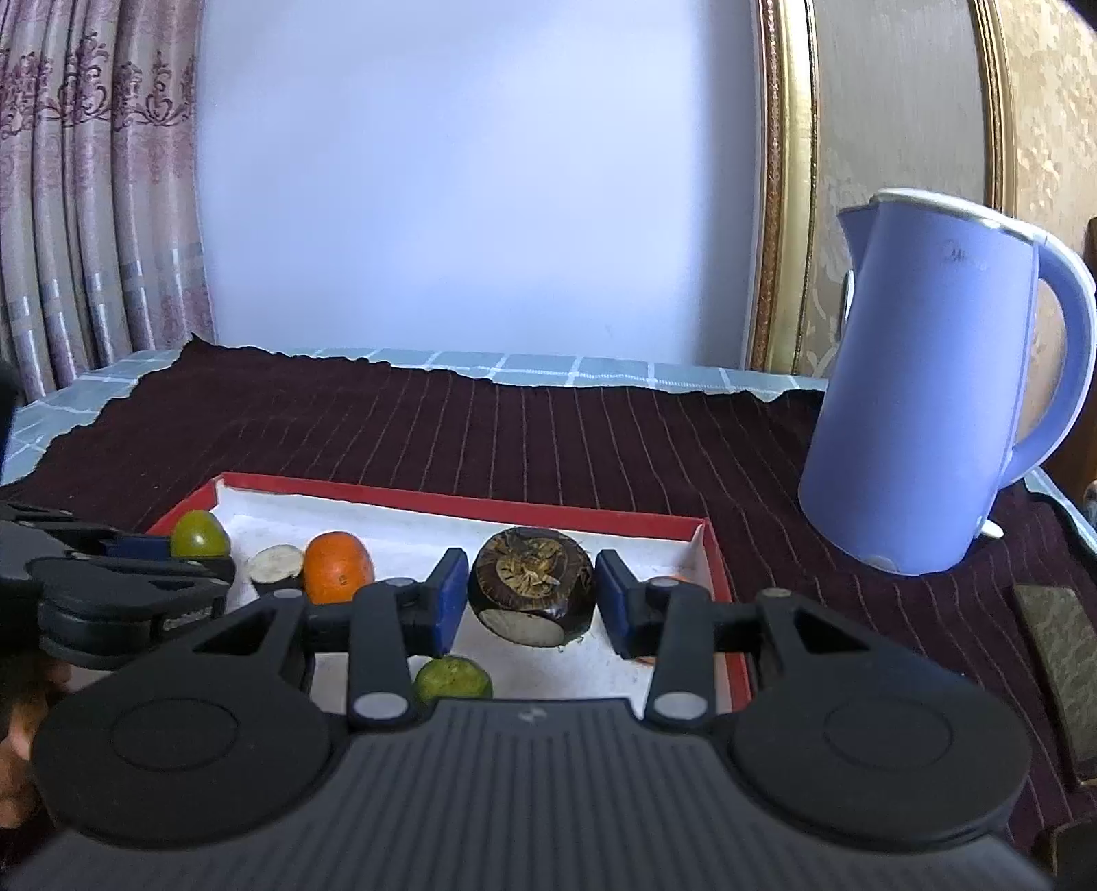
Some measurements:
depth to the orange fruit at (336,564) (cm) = 23
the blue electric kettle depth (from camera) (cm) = 24
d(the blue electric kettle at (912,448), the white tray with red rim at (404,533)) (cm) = 31
